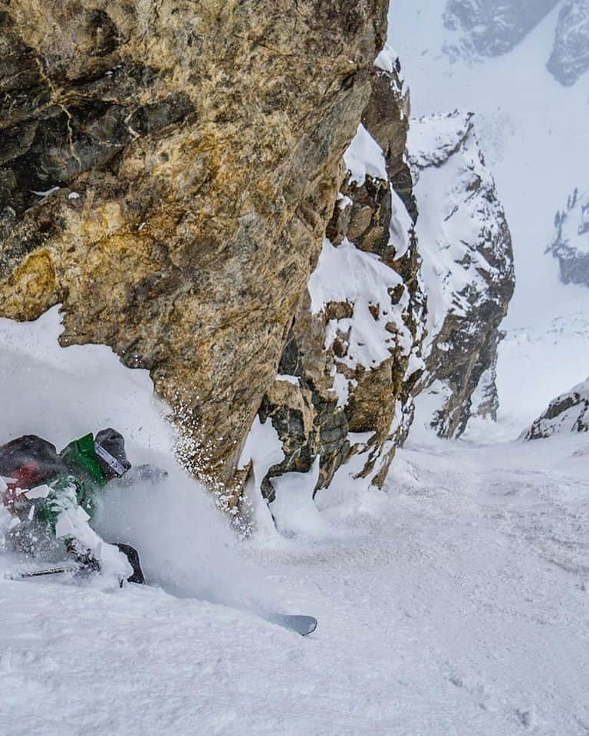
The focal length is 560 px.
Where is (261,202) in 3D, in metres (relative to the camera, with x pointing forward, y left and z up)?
(8.93, 0.52, 2.66)

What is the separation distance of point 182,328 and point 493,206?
131 ft

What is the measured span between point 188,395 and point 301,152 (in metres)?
4.50

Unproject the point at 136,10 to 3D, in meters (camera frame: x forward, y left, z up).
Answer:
(7.11, 2.01, 4.57)

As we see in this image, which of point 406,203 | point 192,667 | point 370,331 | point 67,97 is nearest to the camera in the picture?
point 192,667

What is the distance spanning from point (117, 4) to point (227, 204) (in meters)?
2.83

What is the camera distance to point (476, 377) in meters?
46.8

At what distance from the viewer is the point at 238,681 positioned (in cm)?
338

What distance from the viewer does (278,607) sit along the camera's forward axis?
623cm

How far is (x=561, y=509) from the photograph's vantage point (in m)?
13.8

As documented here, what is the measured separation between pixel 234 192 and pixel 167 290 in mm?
1825

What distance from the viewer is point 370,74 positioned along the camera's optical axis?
9679 mm

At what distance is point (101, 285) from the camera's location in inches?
326

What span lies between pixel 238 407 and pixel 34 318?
3.75 m

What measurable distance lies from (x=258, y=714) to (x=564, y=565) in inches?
331

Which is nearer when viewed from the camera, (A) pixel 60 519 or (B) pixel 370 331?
(A) pixel 60 519

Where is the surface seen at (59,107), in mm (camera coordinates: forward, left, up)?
(7392, 3052, 3402)

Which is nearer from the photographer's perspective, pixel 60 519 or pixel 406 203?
pixel 60 519

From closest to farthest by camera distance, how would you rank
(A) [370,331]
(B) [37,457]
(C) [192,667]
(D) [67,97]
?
(C) [192,667] < (B) [37,457] < (D) [67,97] < (A) [370,331]

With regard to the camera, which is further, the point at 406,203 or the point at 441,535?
the point at 406,203

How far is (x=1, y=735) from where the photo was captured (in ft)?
7.92

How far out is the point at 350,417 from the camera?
14.9m

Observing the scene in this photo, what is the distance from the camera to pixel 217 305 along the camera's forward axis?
923 cm
